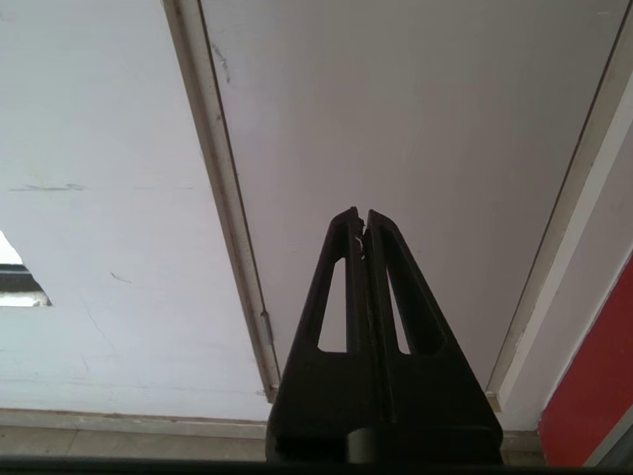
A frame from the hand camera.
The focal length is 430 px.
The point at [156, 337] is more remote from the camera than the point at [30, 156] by 11 in.
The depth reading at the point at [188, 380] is 41 in.
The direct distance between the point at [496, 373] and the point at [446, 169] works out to 22 in.
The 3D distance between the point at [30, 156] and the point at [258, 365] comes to 24 in.
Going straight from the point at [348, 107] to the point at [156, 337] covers 25 in.
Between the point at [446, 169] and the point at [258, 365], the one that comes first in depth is the point at [446, 169].
